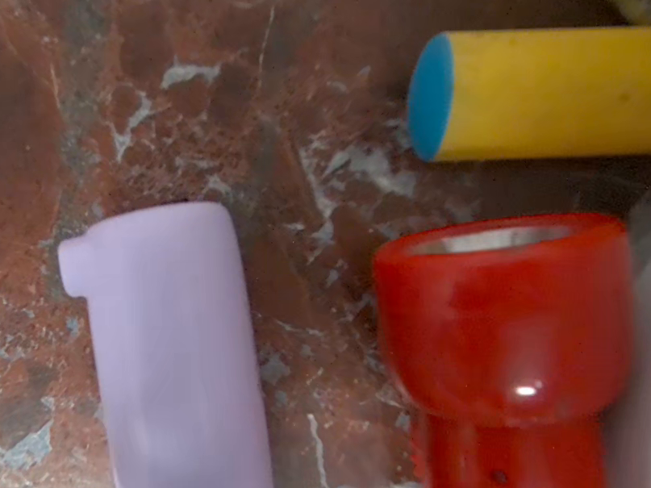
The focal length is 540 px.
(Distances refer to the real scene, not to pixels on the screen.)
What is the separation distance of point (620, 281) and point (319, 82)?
7.5 centimetres

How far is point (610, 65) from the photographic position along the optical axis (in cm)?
13.5

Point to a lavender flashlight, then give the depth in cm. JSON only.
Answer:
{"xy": [187, 412], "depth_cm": 10.9}

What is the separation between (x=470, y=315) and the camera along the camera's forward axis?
0.116m

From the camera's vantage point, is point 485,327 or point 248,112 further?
point 248,112

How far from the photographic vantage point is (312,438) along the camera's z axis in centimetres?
15.0

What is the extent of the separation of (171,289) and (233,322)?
15mm

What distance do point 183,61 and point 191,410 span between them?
0.082 meters

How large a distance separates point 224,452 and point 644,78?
10.9 centimetres

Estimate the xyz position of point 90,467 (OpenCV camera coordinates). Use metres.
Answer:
(-0.063, 0.058, 0.135)

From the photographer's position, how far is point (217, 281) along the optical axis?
0.111m

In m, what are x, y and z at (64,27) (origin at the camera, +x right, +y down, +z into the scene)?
(-0.066, -0.052, 0.131)

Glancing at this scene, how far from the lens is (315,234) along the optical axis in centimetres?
14.8

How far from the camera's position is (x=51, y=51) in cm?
13.0

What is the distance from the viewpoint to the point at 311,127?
0.147m

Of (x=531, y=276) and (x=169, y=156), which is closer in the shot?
(x=531, y=276)

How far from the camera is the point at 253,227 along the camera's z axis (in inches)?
5.68
